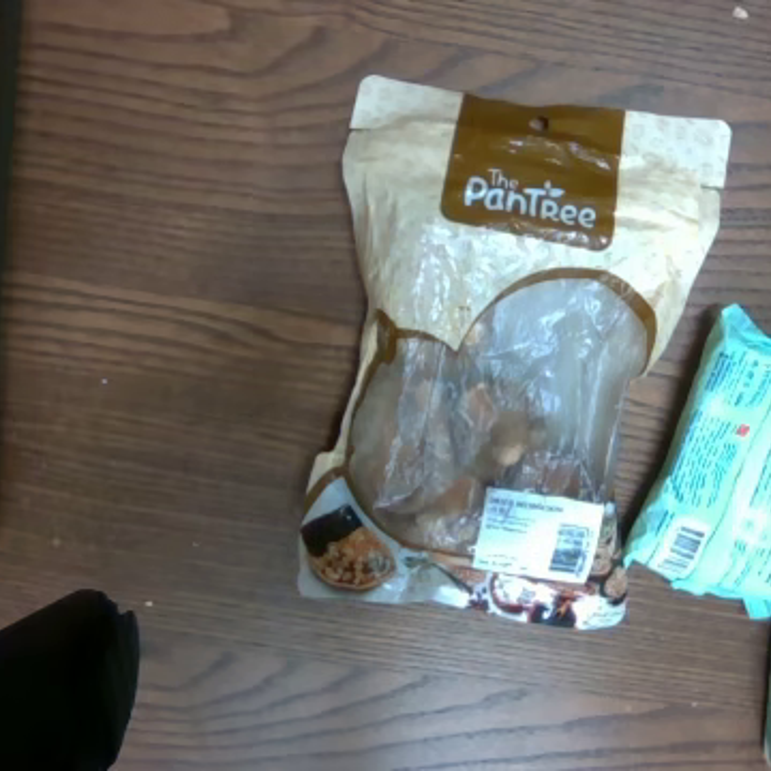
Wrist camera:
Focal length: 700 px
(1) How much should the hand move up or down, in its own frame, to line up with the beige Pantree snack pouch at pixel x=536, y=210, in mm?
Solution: up 13 millimetres
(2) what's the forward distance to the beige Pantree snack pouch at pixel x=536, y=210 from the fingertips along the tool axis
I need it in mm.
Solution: 212 millimetres
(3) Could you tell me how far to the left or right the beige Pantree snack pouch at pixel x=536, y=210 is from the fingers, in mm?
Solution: right 30 millimetres
